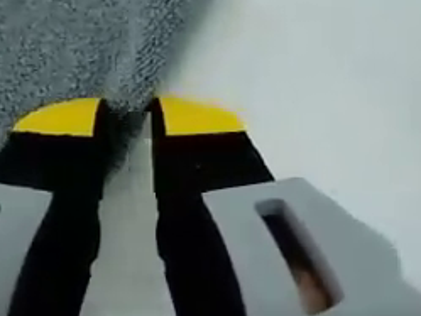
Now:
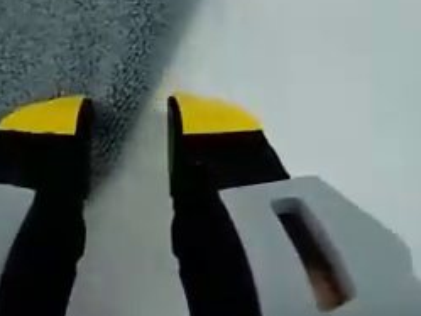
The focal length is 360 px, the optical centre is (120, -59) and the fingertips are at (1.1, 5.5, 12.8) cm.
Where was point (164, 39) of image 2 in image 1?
[183, 39]
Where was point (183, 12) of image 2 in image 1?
[200, 12]
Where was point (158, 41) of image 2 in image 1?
[175, 36]
